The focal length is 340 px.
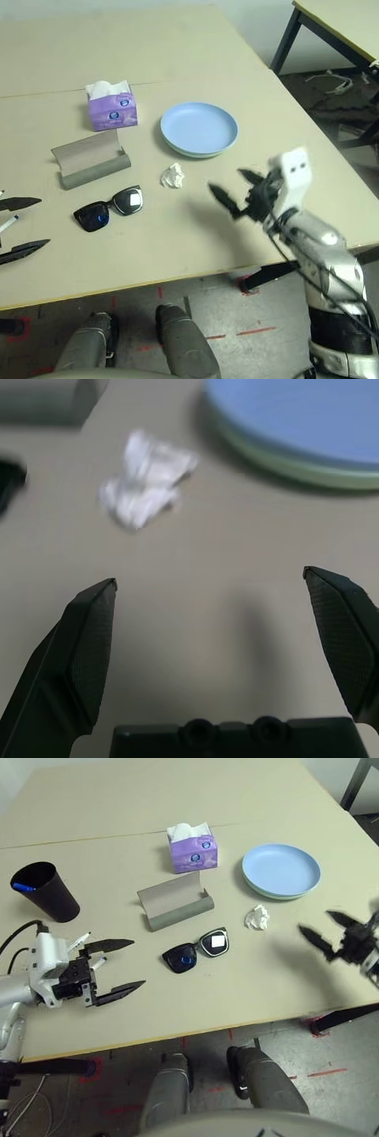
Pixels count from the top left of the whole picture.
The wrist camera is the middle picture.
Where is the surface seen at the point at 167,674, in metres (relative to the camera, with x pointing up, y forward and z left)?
(-0.049, 0.153, 0.010)

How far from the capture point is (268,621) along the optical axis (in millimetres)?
166

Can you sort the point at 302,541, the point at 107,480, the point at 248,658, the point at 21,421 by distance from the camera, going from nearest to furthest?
the point at 248,658
the point at 302,541
the point at 107,480
the point at 21,421

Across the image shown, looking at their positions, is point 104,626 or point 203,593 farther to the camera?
point 203,593

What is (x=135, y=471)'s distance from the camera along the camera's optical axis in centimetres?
20.3

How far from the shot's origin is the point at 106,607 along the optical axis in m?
0.117

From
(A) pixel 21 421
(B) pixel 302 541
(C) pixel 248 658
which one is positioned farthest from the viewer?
(A) pixel 21 421

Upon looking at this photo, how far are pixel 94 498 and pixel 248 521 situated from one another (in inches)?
4.17

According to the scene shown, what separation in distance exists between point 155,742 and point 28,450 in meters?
0.269

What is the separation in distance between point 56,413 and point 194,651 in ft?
0.744

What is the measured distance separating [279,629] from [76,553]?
0.124 metres

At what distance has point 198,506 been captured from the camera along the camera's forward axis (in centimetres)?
21.7

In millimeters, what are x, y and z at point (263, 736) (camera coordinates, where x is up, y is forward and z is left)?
(-33, 65, -14)

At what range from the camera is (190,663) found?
6.14 inches

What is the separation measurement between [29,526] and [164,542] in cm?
9.2

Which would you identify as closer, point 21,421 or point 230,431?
point 230,431

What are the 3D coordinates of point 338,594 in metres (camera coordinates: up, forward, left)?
(-0.008, 0.102, -0.045)

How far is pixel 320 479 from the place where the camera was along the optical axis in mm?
201

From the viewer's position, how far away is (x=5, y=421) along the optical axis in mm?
282

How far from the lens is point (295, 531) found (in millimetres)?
199

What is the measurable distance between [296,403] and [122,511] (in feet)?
0.560

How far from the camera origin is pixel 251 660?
0.155 meters
